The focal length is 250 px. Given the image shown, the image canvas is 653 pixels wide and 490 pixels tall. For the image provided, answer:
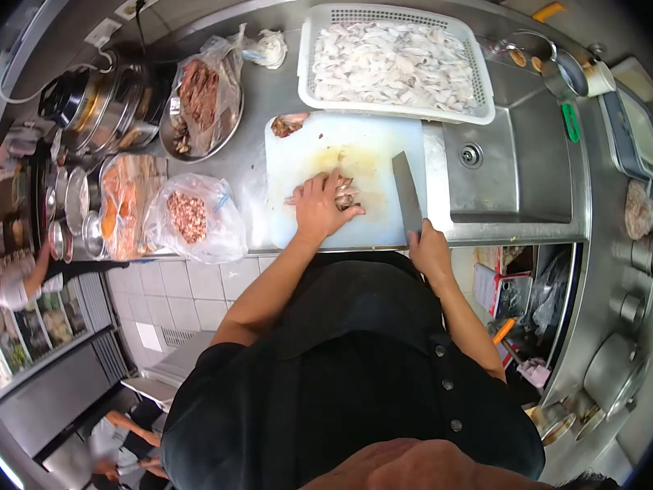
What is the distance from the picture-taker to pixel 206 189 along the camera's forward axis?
55.8 centimetres

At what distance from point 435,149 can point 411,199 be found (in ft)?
0.610

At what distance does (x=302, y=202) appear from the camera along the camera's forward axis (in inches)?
21.34

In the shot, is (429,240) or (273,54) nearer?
(429,240)

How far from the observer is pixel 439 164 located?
58.4 cm

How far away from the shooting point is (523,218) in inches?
35.47

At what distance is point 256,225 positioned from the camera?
0.669 meters

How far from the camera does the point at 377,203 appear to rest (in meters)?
0.585

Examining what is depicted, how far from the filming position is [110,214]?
54.9cm

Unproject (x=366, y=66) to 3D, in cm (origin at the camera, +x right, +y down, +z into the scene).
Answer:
(9.9, -42.5, 48.1)

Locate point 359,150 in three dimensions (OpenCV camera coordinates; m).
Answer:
(0.080, -0.227, 0.574)

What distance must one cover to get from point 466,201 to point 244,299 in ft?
3.051

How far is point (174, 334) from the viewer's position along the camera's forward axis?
1930 mm

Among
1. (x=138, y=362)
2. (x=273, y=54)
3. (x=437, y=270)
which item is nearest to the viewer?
(x=437, y=270)

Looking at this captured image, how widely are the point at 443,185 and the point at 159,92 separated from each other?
85.1cm

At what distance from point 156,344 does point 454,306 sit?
2.638m

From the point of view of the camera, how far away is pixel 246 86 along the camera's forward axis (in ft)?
1.997

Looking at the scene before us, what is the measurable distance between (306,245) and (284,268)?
6.9 cm

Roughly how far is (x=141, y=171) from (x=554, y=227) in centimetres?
125.8

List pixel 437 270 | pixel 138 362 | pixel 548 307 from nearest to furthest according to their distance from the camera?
pixel 437 270, pixel 548 307, pixel 138 362

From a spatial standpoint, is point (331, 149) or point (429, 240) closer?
point (429, 240)

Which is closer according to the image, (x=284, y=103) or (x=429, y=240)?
(x=429, y=240)

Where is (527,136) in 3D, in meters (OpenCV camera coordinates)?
(0.908, -0.487, 0.775)
